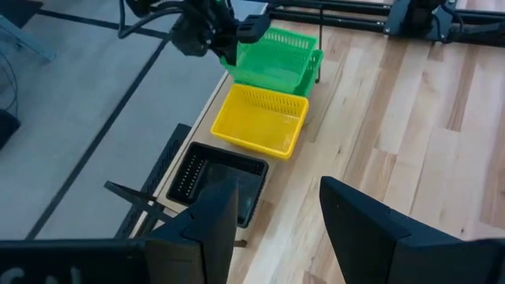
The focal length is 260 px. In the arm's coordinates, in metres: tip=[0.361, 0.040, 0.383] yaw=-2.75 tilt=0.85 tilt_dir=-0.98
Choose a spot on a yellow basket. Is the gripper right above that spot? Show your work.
Yellow basket: at (262, 114)
Spot straight below the gripper: (311, 256)
Offset right in the image ≈ -0.074 m
Offset up in the image ≈ 0.274 m
Image right, in the arm's axes = (cos(yaw), sin(yaw)) = (cos(-2.75), sin(-2.75)) = (-0.924, -0.382)
Image up, in the arm's axes = (-sin(yaw), cos(yaw)) = (0.382, -0.924)
Move = offset right * image right + offset up * image up = -0.074 * (-0.924, -0.382) + 0.274 * (0.382, -0.924) = (0.173, -0.225) m
Target = tip + move = (0.361, 0.040) + (0.173, -0.225) = (0.534, -0.185) m
Length of the move = sqrt(0.173^2 + (-0.225)^2) = 0.284 m
Lined up (within 0.02 m)? 0.284 >= 0.02, so no
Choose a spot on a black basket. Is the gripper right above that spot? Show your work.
Black basket: at (213, 165)
Spot straight below the gripper: (311, 256)
Offset right in the image ≈ -0.174 m
Offset up in the image ≈ 0.166 m
Image right, in the arm's axes = (cos(yaw), sin(yaw)) = (cos(-2.75), sin(-2.75)) = (-0.924, -0.382)
Image up, in the arm's axes = (-sin(yaw), cos(yaw)) = (0.382, -0.924)
Move = offset right * image right + offset up * image up = -0.174 * (-0.924, -0.382) + 0.166 * (0.382, -0.924) = (0.224, -0.087) m
Target = tip + move = (0.361, 0.040) + (0.224, -0.087) = (0.585, -0.047) m
Length of the move = sqrt(0.224^2 + (-0.087)^2) = 0.240 m
Lined up (within 0.02 m)? 0.240 >= 0.02, so no
